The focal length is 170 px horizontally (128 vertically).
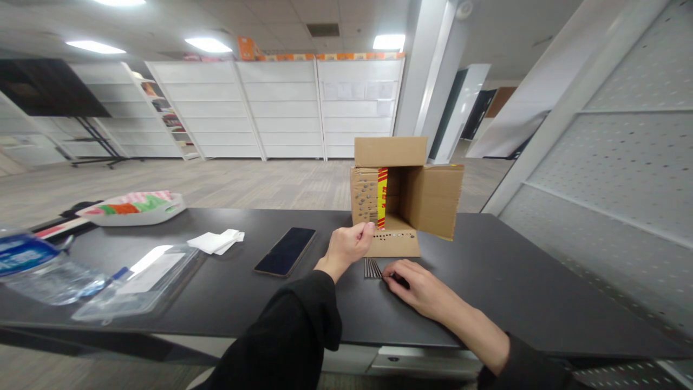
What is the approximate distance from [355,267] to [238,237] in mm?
321

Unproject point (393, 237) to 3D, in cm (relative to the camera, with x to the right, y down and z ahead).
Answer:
(11.3, 12.6, 40.4)

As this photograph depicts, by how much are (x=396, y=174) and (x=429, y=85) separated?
9.422ft

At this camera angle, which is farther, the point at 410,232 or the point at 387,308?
the point at 410,232

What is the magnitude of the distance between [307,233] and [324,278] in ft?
0.623

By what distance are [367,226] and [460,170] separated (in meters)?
0.218

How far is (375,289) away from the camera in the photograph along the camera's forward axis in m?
0.322

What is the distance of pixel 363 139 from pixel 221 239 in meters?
0.463

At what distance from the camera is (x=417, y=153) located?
0.350 m

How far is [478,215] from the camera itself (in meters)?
0.571

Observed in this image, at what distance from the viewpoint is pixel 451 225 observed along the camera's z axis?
0.342 meters

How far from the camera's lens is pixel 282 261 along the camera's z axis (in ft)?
1.205

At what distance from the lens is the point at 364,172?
14.48 inches

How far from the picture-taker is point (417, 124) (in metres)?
2.710

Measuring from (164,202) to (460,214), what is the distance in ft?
3.256

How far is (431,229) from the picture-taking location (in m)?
0.372

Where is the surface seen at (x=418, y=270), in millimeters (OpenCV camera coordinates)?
(122, 163, 286)

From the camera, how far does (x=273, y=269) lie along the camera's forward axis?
0.350 meters

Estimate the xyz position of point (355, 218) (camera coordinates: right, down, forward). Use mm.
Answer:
(23, 66, 407)
